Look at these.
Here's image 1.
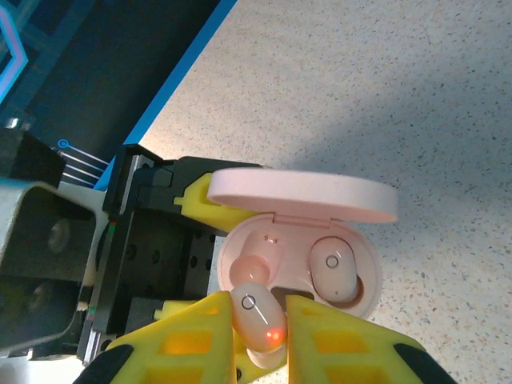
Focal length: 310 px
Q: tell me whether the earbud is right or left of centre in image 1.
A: right
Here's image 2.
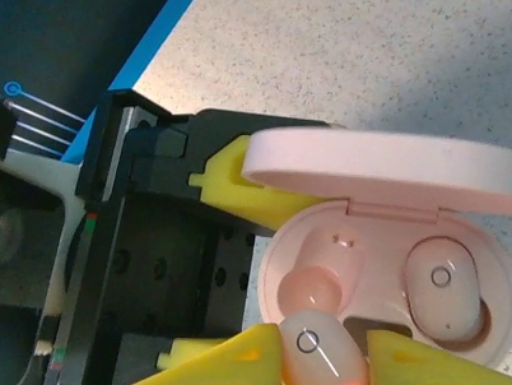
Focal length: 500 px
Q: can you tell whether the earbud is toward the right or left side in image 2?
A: right
